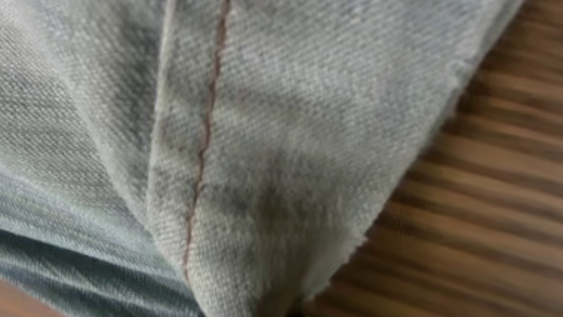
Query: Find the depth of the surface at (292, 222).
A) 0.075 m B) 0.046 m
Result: A) 0.075 m
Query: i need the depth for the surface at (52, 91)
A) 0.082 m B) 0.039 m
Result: A) 0.082 m
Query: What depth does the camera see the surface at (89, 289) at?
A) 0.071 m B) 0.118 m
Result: B) 0.118 m
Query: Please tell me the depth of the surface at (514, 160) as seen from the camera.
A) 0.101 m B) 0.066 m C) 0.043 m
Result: B) 0.066 m
